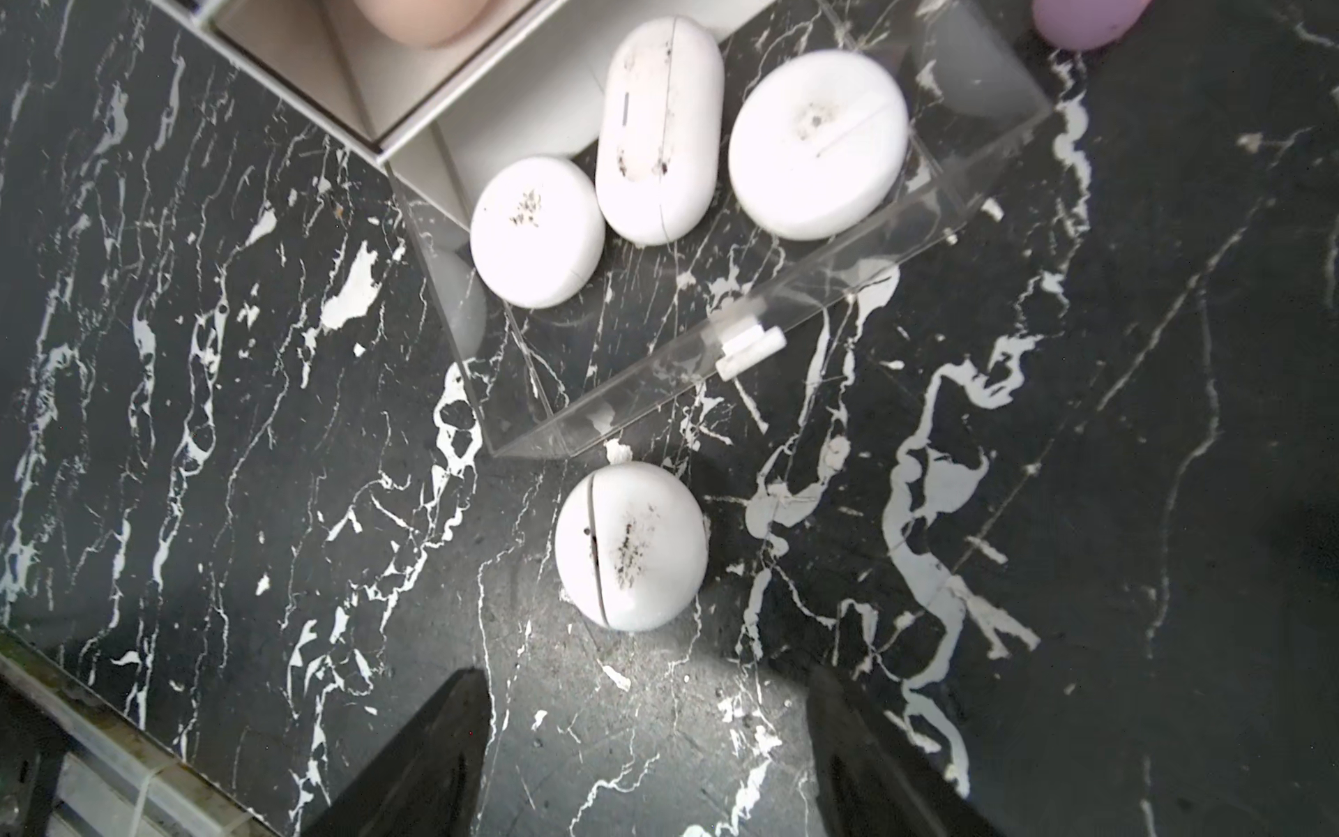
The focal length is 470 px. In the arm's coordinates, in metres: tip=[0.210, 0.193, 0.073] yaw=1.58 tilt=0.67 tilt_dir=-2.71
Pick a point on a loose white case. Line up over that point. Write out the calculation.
Loose white case: pixel (630, 554)
Spot straight below the gripper: (709, 616)
Error right in the picture ≈ -0.020 m
Error up in the picture ≈ 0.020 m
Picture right, in the arm's axes = (cos(yaw), sin(yaw)) = (cos(1.58), sin(1.58)) = (-0.009, 1.000)
Picture up, in the arm's axes = (-sin(yaw), cos(yaw)) = (-1.000, -0.009)
Move = error right × picture right + error up × picture up = -0.020 × (-0.009, 1.000) + 0.020 × (-1.000, -0.009) = (-0.020, -0.020) m
New position = tip + move = (0.210, 0.193) + (-0.020, -0.020) = (0.190, 0.173) m
Distance to move = √((-0.020)² + (-0.020)²) = 0.028 m
Lined up to begin with (within 0.02 m)? 0.028 ≥ 0.02, so no
